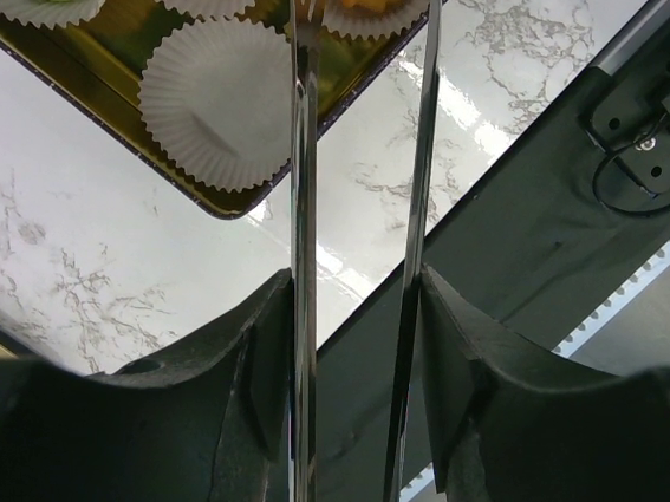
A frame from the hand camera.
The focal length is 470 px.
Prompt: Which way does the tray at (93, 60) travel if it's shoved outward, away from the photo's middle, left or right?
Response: left

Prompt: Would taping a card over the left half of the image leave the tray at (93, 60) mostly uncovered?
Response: no

